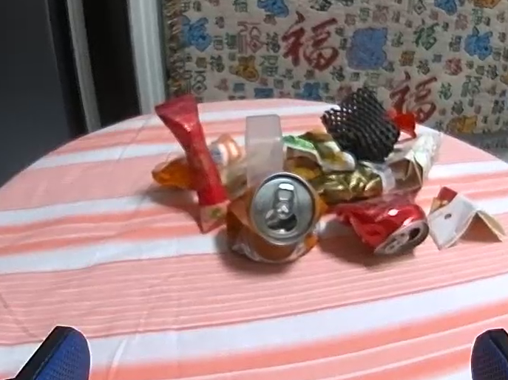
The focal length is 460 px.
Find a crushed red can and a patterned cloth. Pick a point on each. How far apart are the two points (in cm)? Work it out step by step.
Crushed red can: at (390, 231), depth ≈ 36.1 cm
Patterned cloth: at (371, 9), depth ≈ 85.4 cm
Difference in the image plane ≈ 42.3 cm
Depth difference = 85.4 − 36.1 = 49.3 cm
Straight-line distance = √(difference in the image plane² + depth difference²) = √(42.3² + 49.3²) = 65.0 cm
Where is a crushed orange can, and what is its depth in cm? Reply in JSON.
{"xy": [278, 223], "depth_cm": 35.2}
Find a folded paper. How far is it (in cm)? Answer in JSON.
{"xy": [463, 220], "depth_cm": 40.7}
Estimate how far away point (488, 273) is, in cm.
37.2
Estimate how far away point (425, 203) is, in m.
0.460
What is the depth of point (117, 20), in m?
0.762
